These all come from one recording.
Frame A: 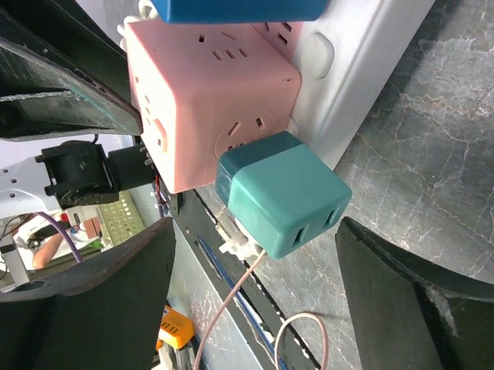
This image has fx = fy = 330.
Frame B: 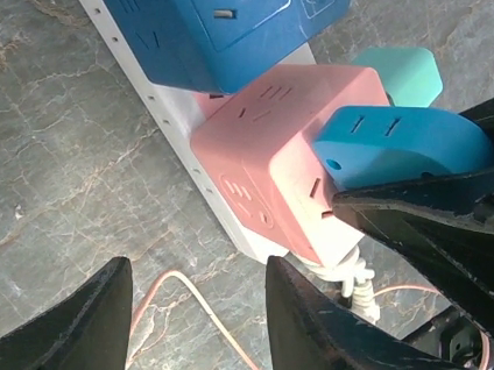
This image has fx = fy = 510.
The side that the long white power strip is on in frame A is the right.
